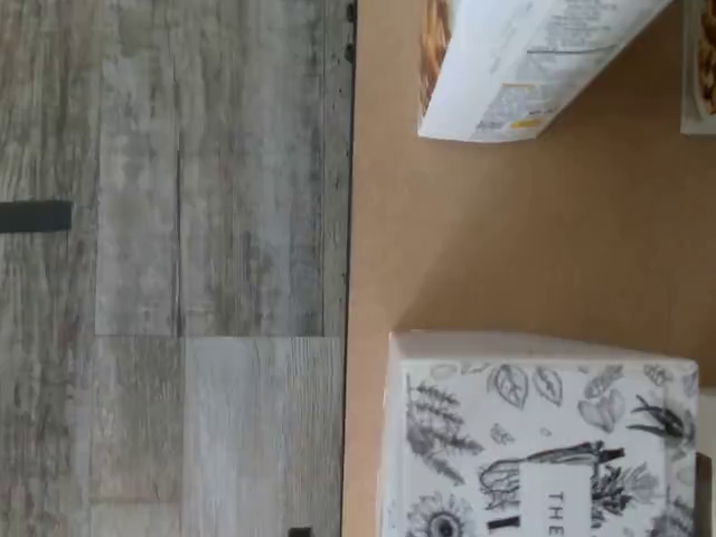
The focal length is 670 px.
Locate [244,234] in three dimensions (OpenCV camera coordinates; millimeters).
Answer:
(-74, -28, 404)

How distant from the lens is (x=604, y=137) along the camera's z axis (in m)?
0.330

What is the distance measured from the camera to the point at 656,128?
330 mm

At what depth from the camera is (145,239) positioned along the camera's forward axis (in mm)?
403

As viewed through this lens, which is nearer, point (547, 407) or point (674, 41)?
point (547, 407)

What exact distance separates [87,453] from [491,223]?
267 mm

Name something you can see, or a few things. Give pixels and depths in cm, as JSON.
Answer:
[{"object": "tan shelf board", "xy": [503, 247], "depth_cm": 32.8}]

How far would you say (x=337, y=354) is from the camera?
401 millimetres

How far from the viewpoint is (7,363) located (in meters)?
0.400

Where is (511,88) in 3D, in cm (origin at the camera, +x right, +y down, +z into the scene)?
(5.3, -7.0, 24.6)

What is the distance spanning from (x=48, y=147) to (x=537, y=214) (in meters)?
0.288

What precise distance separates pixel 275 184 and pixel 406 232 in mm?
112

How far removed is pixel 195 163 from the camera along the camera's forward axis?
406 mm

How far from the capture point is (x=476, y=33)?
20.0 centimetres

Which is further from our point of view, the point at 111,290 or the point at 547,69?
the point at 111,290

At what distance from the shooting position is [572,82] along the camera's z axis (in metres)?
0.242

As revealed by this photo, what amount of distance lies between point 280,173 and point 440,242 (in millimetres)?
126

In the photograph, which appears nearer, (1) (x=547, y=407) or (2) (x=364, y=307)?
(1) (x=547, y=407)
